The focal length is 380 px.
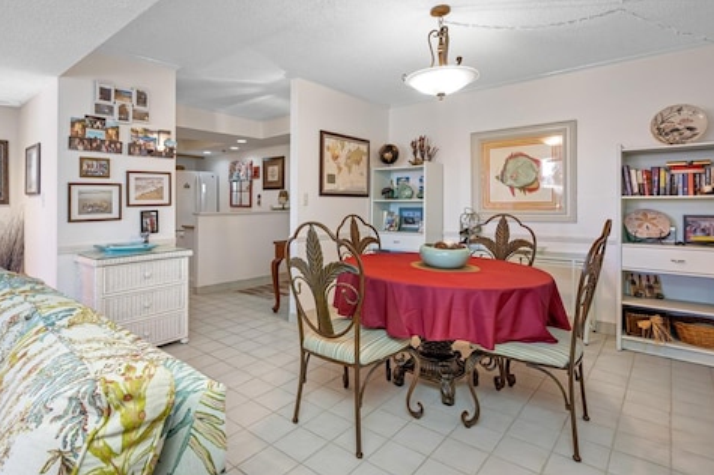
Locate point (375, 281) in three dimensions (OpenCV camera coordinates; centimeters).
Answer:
(8, 23, 208)

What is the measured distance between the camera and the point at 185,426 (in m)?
0.78

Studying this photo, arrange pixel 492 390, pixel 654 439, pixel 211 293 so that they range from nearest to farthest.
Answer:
pixel 654 439, pixel 492 390, pixel 211 293

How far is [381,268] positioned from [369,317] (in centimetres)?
34

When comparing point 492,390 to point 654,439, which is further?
point 492,390

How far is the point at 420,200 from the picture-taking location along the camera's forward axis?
4244 millimetres

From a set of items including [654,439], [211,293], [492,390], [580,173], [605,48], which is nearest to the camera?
[654,439]

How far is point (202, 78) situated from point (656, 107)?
3.95 meters

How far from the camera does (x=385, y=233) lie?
14.6ft

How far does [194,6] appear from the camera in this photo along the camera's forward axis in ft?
7.00

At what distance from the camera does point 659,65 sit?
10.8ft

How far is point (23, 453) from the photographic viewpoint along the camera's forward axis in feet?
1.87

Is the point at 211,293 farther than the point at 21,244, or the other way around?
the point at 211,293

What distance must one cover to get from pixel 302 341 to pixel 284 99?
313cm

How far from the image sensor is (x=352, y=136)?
4.22m

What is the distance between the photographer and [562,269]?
3.79 metres

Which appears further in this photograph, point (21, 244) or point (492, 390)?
point (21, 244)

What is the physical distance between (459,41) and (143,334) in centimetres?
322

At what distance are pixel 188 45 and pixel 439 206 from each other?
116 inches

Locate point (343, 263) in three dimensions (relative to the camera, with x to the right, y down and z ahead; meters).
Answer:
(-0.08, 0.12, 1.90)

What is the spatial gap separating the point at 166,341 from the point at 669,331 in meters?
3.86

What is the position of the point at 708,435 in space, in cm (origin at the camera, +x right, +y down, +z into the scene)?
(170, 95, 215)

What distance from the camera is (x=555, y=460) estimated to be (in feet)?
6.18
